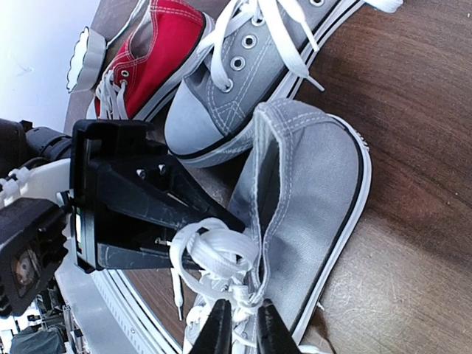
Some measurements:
When pixel columns are numbered from the left, which object has the smaller column index, the grey sneaker @ (262,40) or the red shoe @ (158,55)? The red shoe.
Which horizontal direction in the image must a gripper holding the red shoe @ (158,55) go to deliver it to the grey canvas shoe @ (299,198), left or right? Right.
